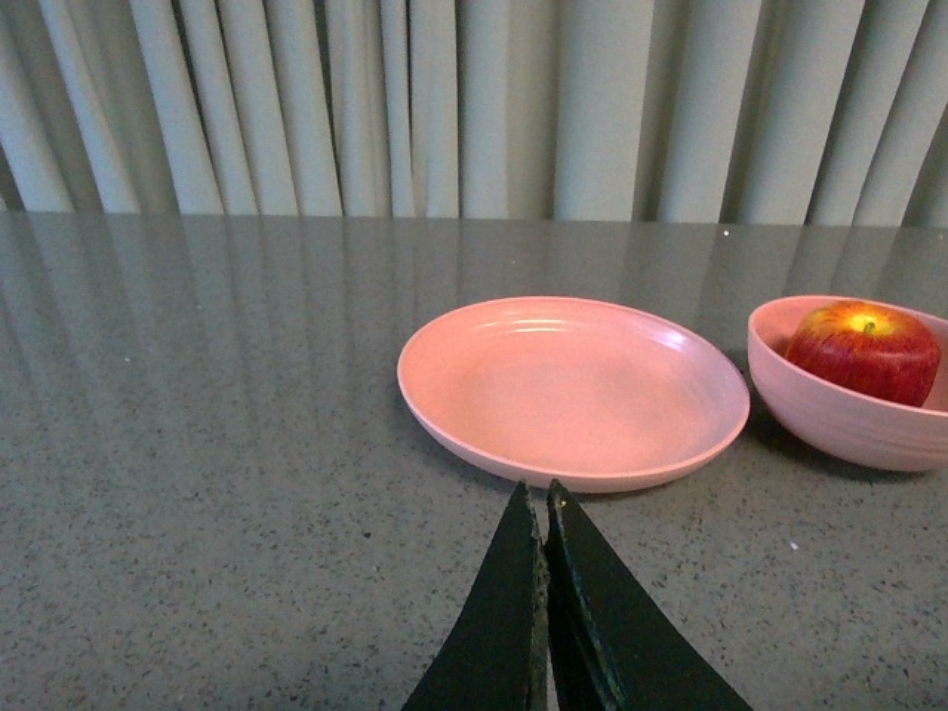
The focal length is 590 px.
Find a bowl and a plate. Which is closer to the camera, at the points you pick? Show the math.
Bowl: at (846, 415), depth ~ 26.9 cm
Plate: at (569, 385), depth ~ 36.4 cm
Compare the depths: 26.9 < 36.4
Closer to the camera: bowl
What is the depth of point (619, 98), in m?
0.644
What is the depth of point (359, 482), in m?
0.288
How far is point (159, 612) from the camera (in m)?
0.220
